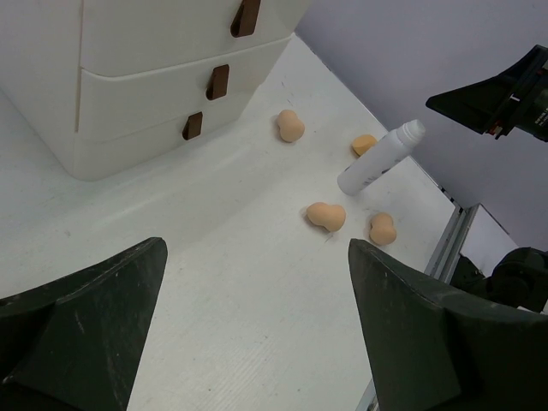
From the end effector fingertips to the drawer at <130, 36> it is 18.4 cm.
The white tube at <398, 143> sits 37.8 cm from the gripper's fingertips.
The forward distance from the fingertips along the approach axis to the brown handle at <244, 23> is 23.4 cm.
